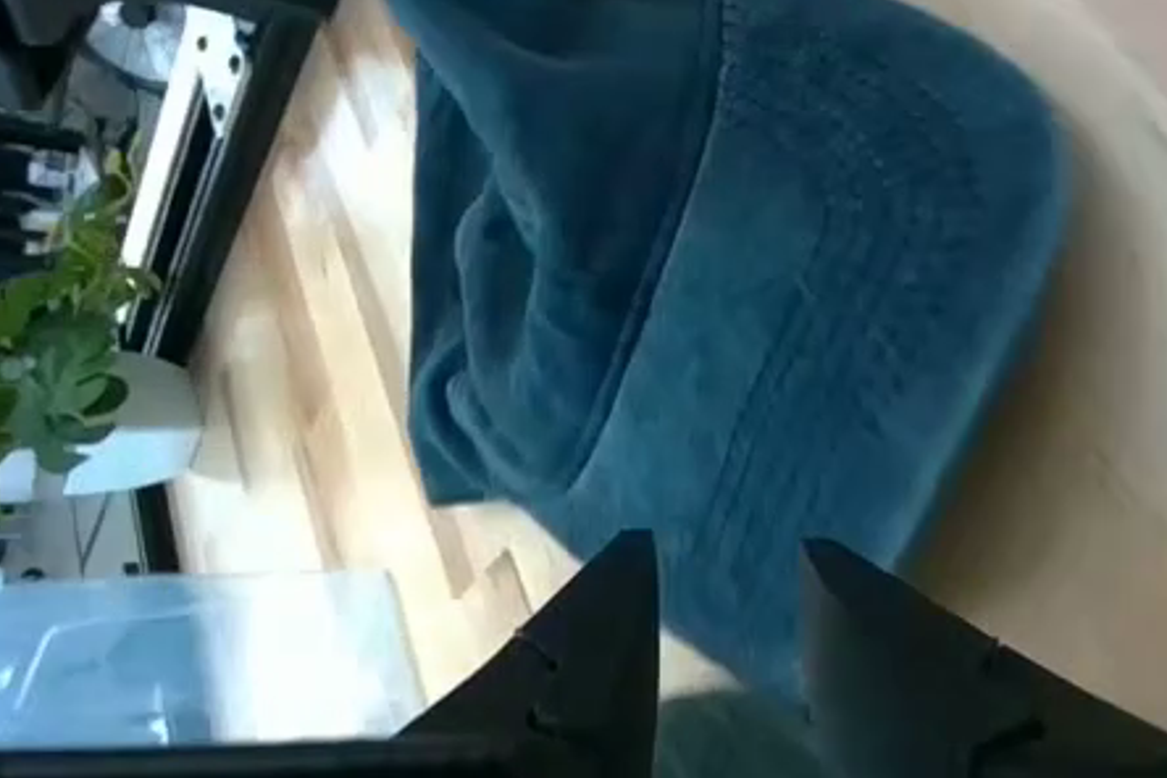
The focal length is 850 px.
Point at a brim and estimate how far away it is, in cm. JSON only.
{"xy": [876, 203], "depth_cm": 15.0}
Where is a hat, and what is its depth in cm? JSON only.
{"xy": [737, 219], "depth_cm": 16.7}
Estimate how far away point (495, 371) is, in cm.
22.3
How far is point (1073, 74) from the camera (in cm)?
15.4
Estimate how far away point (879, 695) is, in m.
0.076
